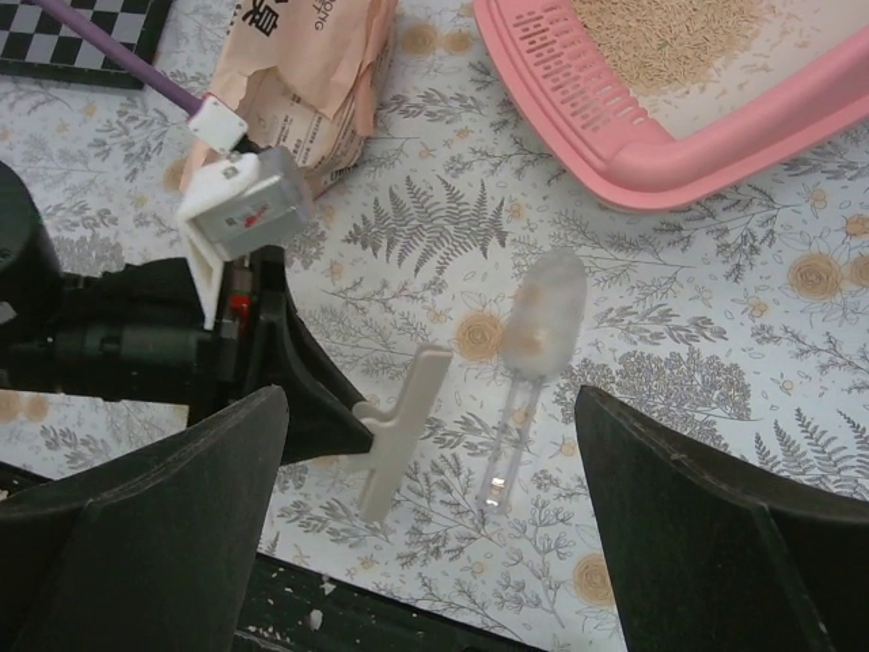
Where should a robot be, right or left of the flowery cloth seen at (x=728, y=302), to push it away from the side edge of the picture it's nearest?
Answer: Right
If you swept your gaze across the photo from one side edge to the other, which edge, left or right, should you start from to reach the litter box seen at (x=661, y=152) as late as possible?
Answer: Left
Would the horizontal pixel coordinate of the centre be smaller than that of the litter box seen at (x=661, y=152)?
Answer: Yes
